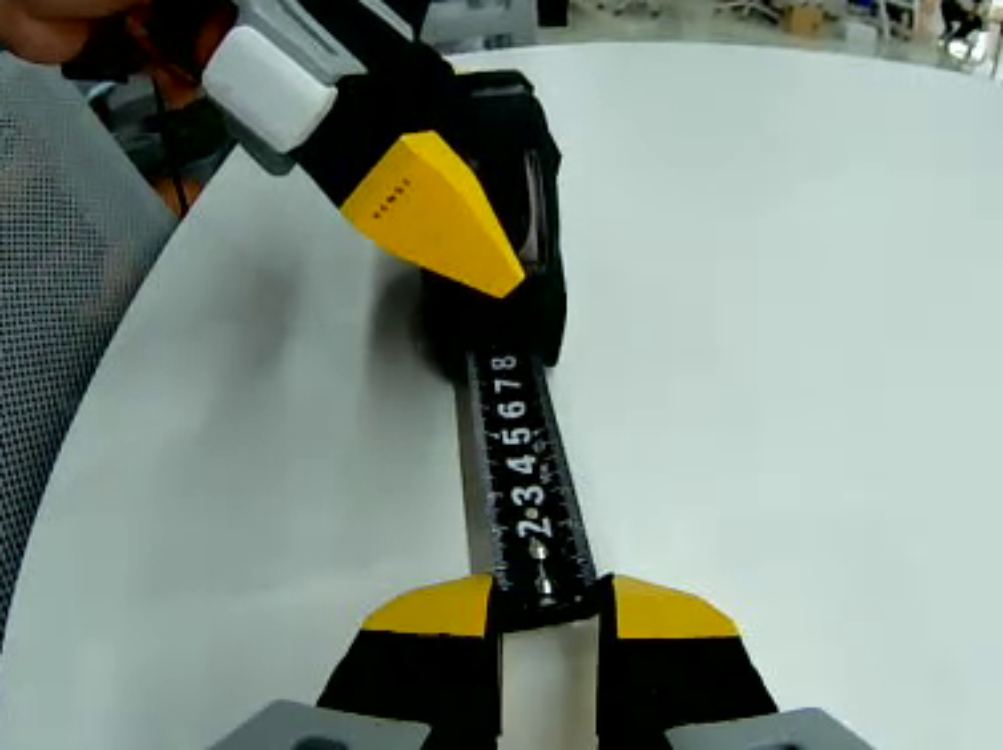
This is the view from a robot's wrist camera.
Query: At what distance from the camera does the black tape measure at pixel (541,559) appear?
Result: Close to 4.6 inches.
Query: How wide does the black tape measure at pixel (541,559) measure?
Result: Roughly 0.9 inches.
